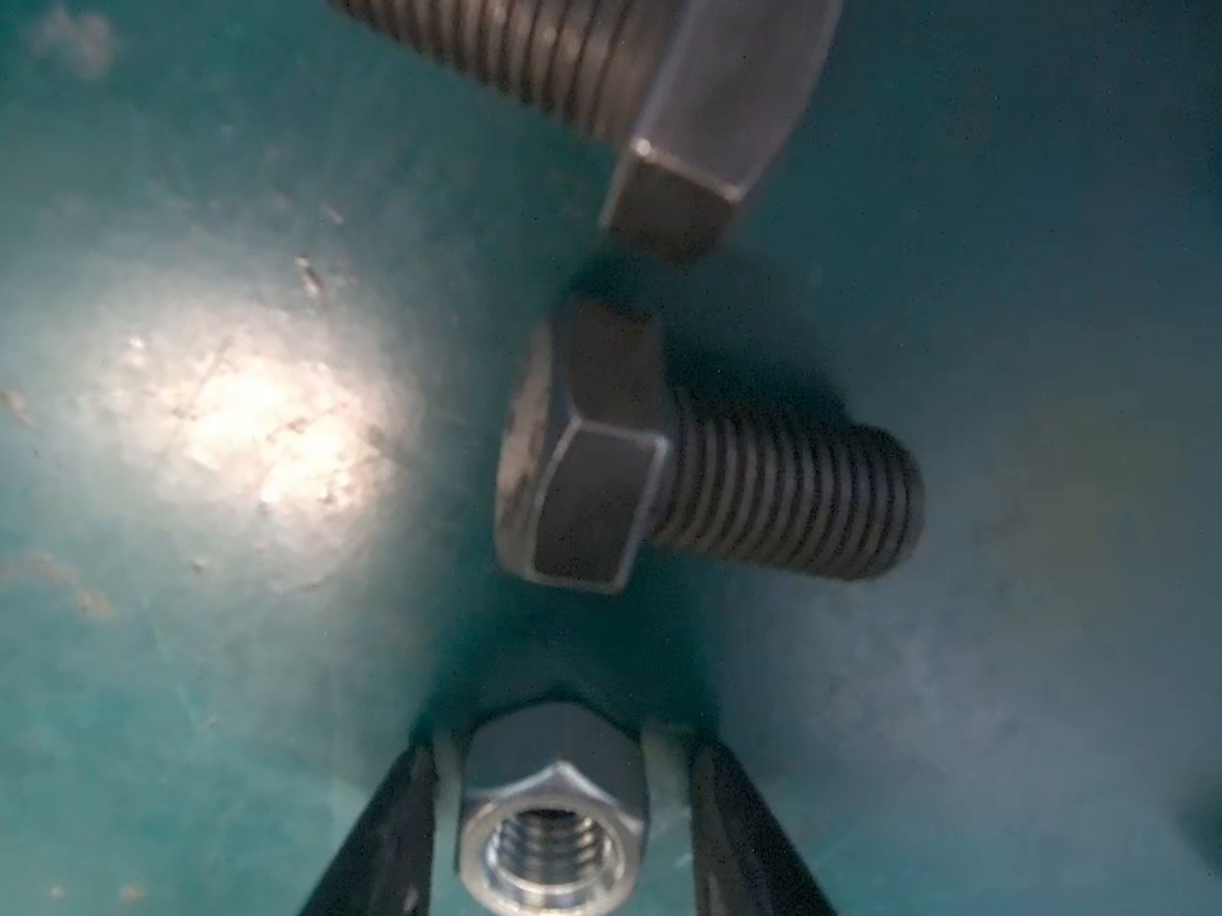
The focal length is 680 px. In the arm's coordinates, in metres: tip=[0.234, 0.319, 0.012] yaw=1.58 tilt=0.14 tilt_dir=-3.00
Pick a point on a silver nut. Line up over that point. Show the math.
Silver nut: pixel (551, 844)
Going straight down, the gripper lands at: (575, 817)
Gap right in the image ≈ -0.003 m
Gap up in the image ≈ -0.001 m
Image right, in the arm's axes = (cos(yaw), sin(yaw)) = (cos(1.58), sin(1.58)) = (-0.009, 1.000)
Image up, in the arm's axes = (-sin(yaw), cos(yaw)) = (-1.000, -0.009)
Move = gap right × image right + gap up × image up = -0.003 × (-0.009, 1.000) + (-0.001) × (-1.000, -0.009) = (0.001, -0.003) m
New position = tip + move = (0.234, 0.319) + (0.001, -0.003) = (0.235, 0.316) m
Distance to move = √(0.001² + (-0.003)²) = 0.003 m
Lined up already (within 0.02 m)? 0.003 < 0.02, so yes
